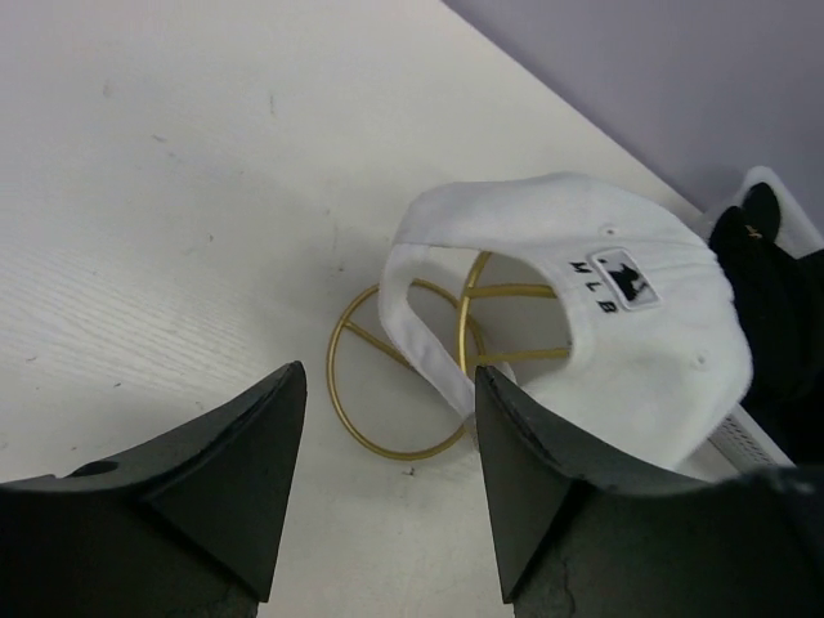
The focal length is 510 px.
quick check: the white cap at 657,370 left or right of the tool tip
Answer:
right
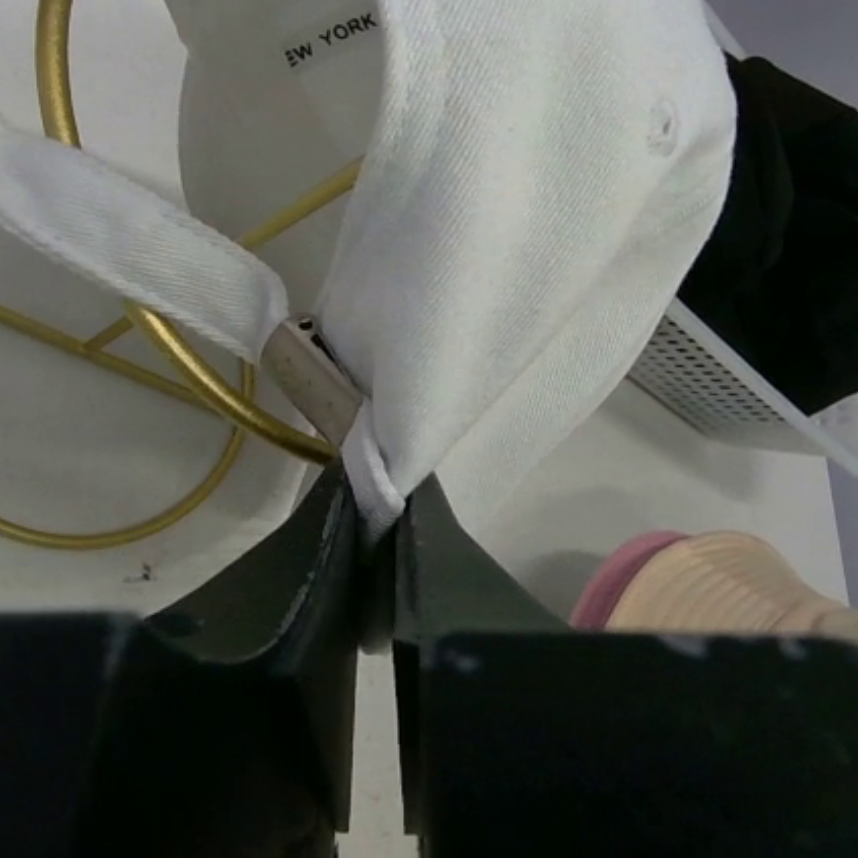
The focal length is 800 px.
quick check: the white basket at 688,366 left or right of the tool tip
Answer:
right
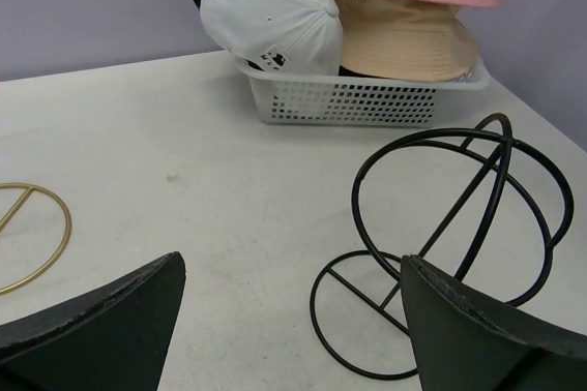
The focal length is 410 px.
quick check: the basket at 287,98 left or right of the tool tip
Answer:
left
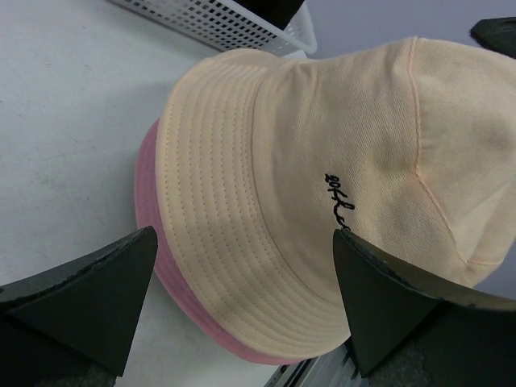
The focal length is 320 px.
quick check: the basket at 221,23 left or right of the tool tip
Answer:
left
